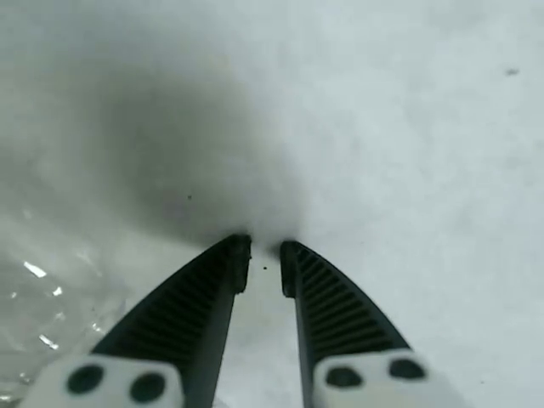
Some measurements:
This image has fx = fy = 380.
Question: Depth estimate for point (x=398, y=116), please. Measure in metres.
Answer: 0.107 m

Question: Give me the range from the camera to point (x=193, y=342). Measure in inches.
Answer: 3.4 in

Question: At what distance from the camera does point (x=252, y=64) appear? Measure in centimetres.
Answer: 10.1 cm

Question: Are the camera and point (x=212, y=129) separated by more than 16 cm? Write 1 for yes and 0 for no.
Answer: 0

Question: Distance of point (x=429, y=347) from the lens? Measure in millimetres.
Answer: 167 mm

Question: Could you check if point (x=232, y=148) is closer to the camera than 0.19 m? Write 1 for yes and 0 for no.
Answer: 1

